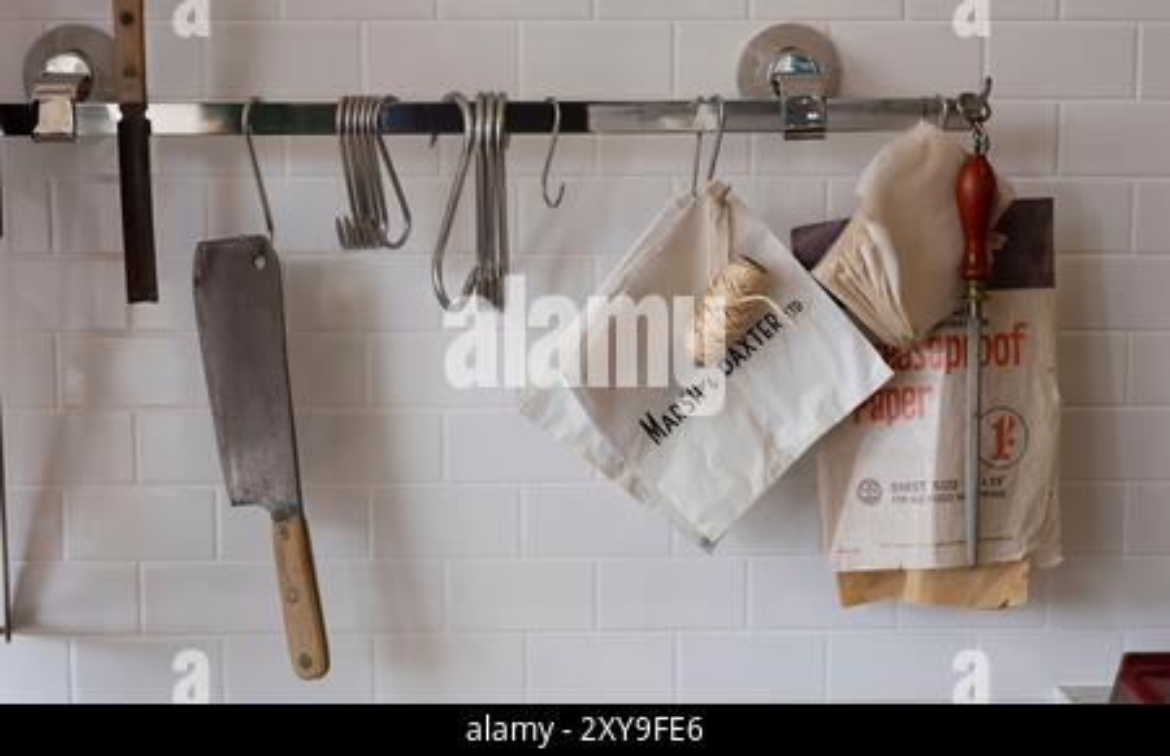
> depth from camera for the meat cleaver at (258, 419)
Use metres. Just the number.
1.84
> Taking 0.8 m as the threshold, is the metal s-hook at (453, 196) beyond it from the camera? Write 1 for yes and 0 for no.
1
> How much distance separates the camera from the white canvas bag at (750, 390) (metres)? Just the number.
1.81
